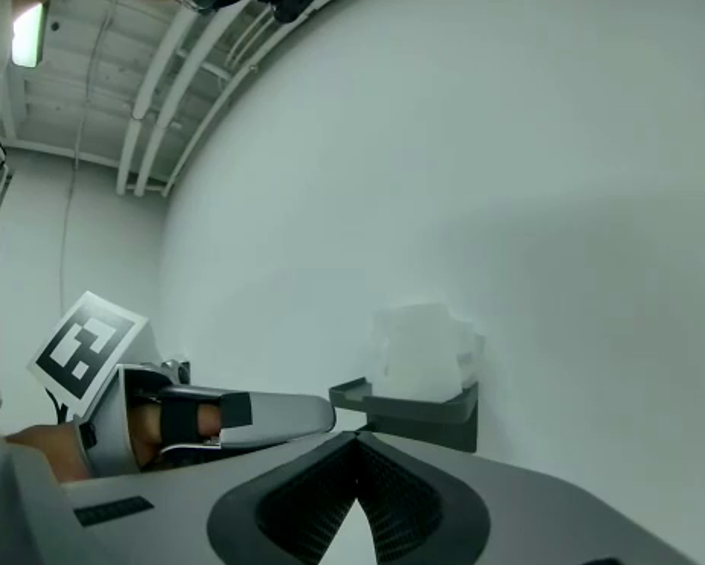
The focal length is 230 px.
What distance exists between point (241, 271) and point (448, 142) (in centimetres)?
58.6

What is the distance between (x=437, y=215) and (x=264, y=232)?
0.44 m

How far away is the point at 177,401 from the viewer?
107mm

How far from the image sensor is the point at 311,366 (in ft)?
1.34

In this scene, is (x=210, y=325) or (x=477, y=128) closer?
(x=477, y=128)

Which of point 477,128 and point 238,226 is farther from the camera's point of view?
point 238,226

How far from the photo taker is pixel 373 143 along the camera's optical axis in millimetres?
408

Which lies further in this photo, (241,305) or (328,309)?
(241,305)

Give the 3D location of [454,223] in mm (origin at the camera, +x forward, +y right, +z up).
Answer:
(295, 136, 83)

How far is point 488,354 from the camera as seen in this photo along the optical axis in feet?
0.79

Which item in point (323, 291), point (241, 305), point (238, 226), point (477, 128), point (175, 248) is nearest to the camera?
point (477, 128)

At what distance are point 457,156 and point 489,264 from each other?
0.17 m

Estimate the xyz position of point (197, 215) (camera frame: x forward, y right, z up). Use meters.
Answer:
(1.049, -0.782, 0.357)

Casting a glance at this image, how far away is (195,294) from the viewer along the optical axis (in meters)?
0.88

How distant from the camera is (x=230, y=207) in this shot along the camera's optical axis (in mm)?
764

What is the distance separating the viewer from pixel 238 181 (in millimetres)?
765

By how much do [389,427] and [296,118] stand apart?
2.603ft

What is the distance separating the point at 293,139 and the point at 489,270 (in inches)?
23.65

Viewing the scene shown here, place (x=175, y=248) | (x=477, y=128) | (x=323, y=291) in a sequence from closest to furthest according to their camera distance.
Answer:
(x=477, y=128) < (x=323, y=291) < (x=175, y=248)

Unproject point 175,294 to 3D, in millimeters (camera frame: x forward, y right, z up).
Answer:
(1119, -986, -41)

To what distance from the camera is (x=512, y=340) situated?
22.7 centimetres

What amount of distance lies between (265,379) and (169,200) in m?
2.25

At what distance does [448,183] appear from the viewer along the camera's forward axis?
30.8cm
